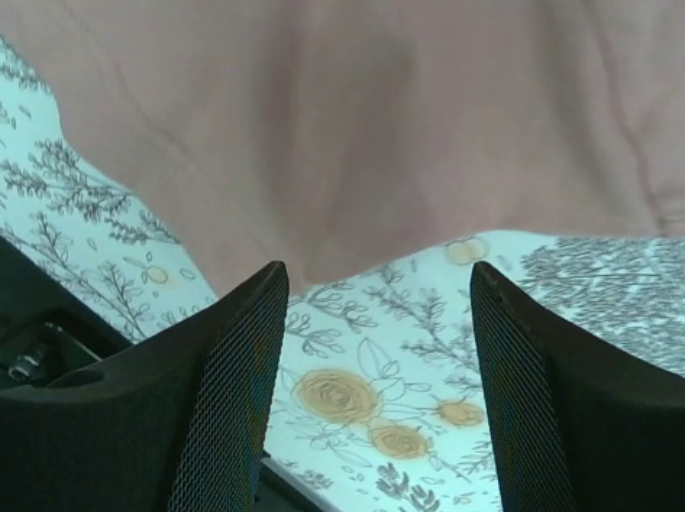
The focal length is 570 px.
Query: the cloth at (561, 41) less than 20 cm from the end effector fingertips
(A) Yes
(B) No
Result: (A) Yes
